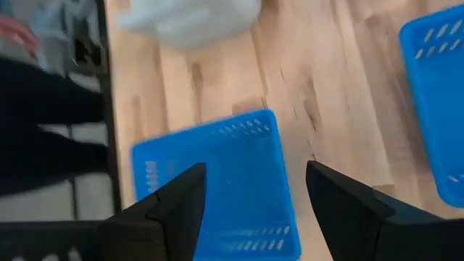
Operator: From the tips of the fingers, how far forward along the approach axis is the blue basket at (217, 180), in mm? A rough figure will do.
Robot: approximately 124 millimeters
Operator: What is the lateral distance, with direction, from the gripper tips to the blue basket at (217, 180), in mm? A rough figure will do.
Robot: left 32 millimeters
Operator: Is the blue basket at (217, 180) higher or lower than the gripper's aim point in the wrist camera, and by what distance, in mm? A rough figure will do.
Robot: down 86 millimeters
